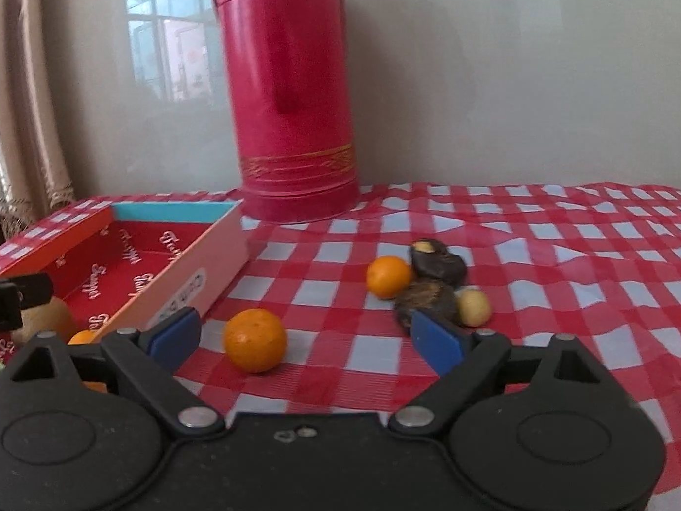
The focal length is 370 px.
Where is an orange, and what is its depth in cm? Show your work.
Pixel: (255, 334)
Edge pixels: (223, 340), (287, 340)
Apparent size = 287 - 223 = 64 px
Real size ≈ 3.6 cm
Depth = focal length * real size / apparent size = 370 * 3.6 / 64 = 20.8 cm
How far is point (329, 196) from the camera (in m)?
0.40
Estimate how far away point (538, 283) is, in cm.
24.1
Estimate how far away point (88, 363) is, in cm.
7.5
